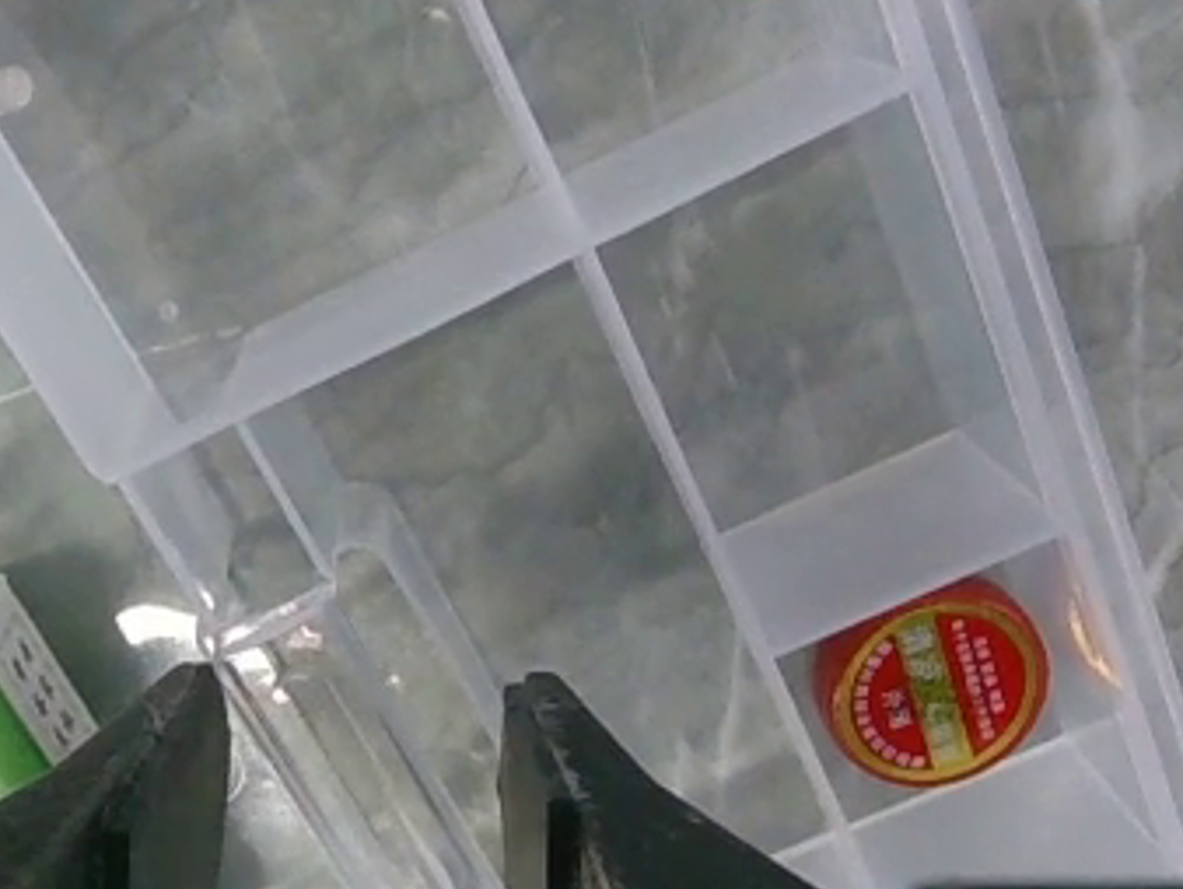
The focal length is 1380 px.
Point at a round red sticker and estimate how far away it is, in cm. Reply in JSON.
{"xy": [932, 691], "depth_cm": 15.8}
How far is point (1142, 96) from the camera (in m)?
0.140
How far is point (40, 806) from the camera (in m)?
0.100
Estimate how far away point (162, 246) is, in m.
0.145
